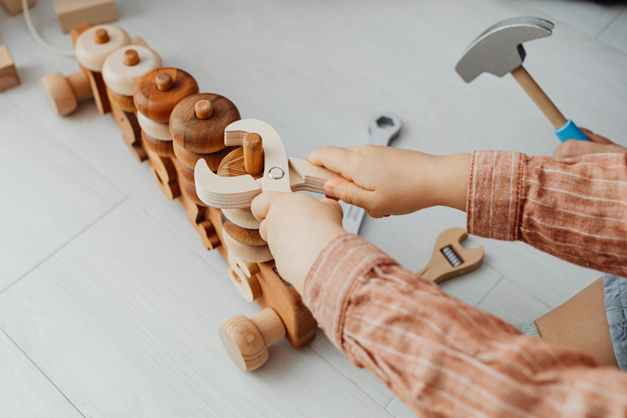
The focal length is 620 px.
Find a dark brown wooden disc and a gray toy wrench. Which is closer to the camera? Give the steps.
Dark brown wooden disc: pixel (202, 128), depth ≈ 47.2 cm
Gray toy wrench: pixel (378, 136), depth ≈ 66.2 cm
Compare the depths: 47.2 < 66.2
Closer to the camera: dark brown wooden disc
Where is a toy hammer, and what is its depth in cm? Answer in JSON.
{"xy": [510, 60], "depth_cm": 56.9}
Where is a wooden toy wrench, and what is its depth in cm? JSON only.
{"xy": [271, 176], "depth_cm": 43.5}
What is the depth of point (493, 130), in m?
0.697
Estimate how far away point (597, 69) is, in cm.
77.0
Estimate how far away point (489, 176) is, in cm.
42.5
